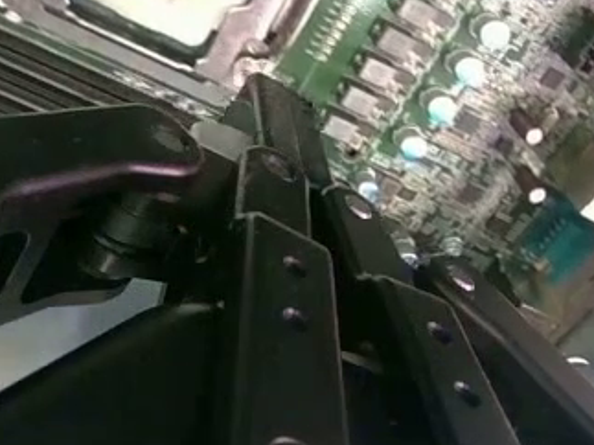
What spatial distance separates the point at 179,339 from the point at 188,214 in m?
0.030

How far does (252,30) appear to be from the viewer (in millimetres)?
204

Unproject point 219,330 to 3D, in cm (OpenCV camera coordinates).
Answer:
(-0.9, 1.2, 8.4)

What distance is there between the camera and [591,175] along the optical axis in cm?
22.6

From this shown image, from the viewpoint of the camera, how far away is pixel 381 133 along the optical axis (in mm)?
235

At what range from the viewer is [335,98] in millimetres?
226

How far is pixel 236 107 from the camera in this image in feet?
0.518

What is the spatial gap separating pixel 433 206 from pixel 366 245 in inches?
5.51

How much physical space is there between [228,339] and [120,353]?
0.038 feet

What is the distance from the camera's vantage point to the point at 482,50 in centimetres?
22.2

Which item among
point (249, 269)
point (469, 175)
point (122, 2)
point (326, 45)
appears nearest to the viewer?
point (249, 269)

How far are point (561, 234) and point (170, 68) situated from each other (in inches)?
5.56

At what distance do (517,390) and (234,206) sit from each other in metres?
0.047

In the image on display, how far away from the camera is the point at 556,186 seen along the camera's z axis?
246 millimetres

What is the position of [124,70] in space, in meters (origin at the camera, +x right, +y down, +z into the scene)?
(-0.053, -0.046, 0.216)

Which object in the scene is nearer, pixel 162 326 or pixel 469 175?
pixel 162 326

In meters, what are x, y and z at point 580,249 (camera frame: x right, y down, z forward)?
(0.093, 0.008, 0.252)

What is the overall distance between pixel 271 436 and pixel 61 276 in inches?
1.95

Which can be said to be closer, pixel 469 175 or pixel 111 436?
pixel 111 436

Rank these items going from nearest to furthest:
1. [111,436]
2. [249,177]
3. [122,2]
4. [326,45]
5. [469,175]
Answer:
1. [111,436]
2. [249,177]
3. [122,2]
4. [326,45]
5. [469,175]

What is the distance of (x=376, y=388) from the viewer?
0.093m

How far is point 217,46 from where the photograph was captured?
0.206 meters

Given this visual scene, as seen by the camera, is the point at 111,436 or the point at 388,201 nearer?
the point at 111,436
